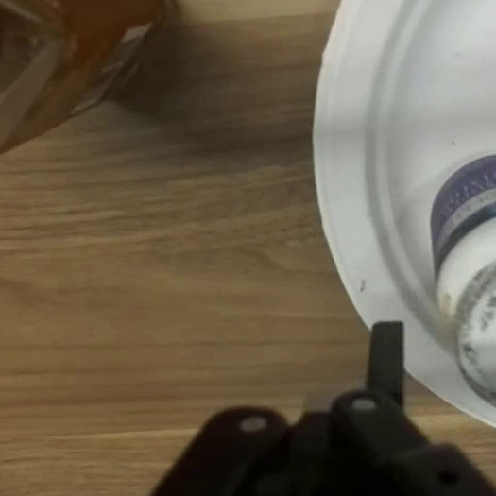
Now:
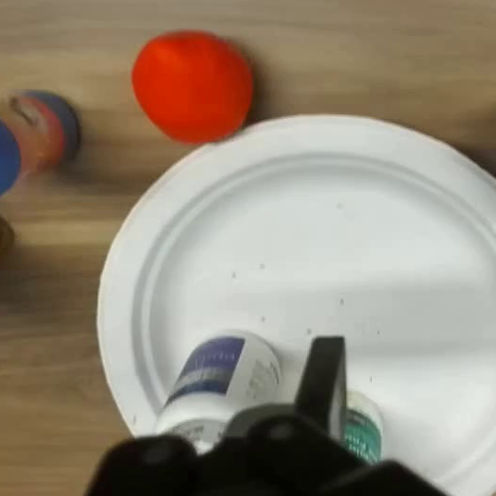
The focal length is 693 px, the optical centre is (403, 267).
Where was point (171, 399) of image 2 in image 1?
[464, 230]
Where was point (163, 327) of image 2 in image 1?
[401, 147]
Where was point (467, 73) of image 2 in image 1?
out of view
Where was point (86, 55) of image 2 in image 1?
out of view
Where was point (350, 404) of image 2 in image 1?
out of view
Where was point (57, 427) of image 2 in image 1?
[233, 313]
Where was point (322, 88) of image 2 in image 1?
out of view
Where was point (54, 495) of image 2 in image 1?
hidden
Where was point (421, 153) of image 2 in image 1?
out of view
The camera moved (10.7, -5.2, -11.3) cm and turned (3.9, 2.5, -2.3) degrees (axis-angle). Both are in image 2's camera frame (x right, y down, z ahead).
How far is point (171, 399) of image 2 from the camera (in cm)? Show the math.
Match in image 1: (464, 230)
Lens distortion: small
Corrected for the turn = (464, 230) rotated by (-3.9, -2.5, 2.3) degrees = (434, 279)
Parallax in x = 434 - 171 = 263 px
Pixels from centre = 434 - 403 = 31 px
Depth = (focal length · move right - pixels from centre · move ahead) / parallax = (693 · 10.7 - 31 · (-11.3)) / 263 = (7415.1 - (-350.3)) / 263 = 7765.4 / 263 = 29.5 cm
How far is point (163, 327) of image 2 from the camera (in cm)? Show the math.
Match in image 1: (401, 147)
Lens distortion: small
Corrected for the turn = (401, 147) rotated by (-3.9, -2.5, 2.3) degrees = (375, 194)
Parallax in x = 375 - 163 = 212 px
Pixels from centre = 375 - 403 = -28 px
Depth = (focal length · move right - pixels from centre · move ahead) / parallax = (693 · 10.7 - (-28) · (-11.3)) / 212 = (7415.1 - 316.4) / 212 = 7098.7 / 212 = 33.5 cm
